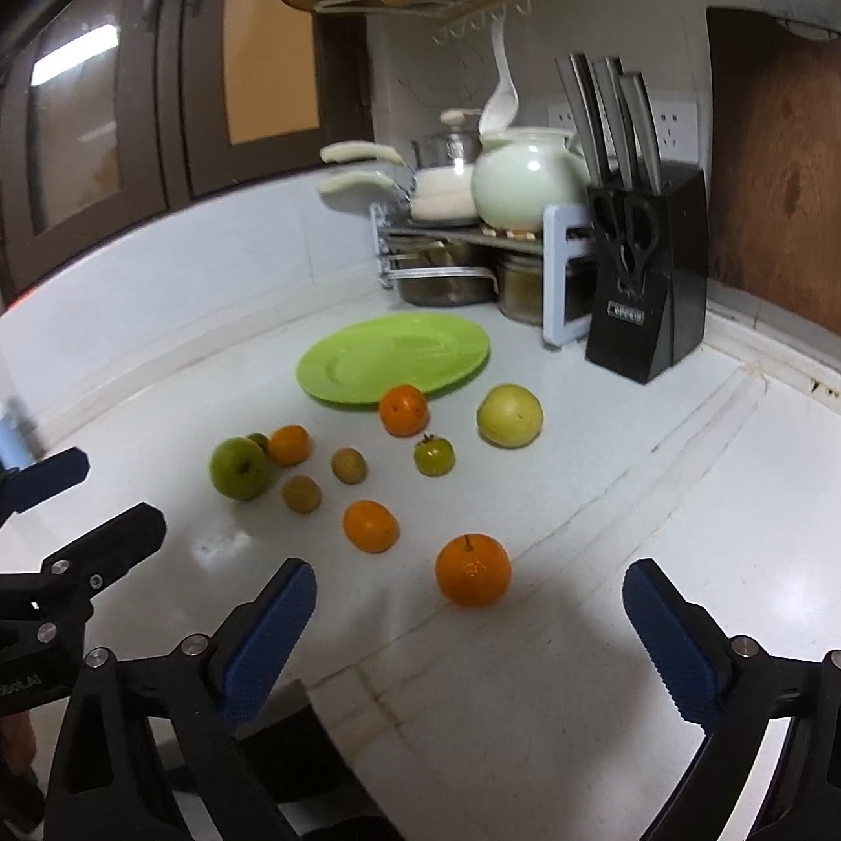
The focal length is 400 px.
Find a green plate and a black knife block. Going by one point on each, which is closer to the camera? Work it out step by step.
Green plate: at (429, 351), depth ≈ 46.2 cm
Black knife block: at (649, 310), depth ≈ 35.0 cm
Depths: 35.0 < 46.2
Closer: black knife block
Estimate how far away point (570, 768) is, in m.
0.137
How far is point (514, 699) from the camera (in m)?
0.169
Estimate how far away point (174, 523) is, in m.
0.268
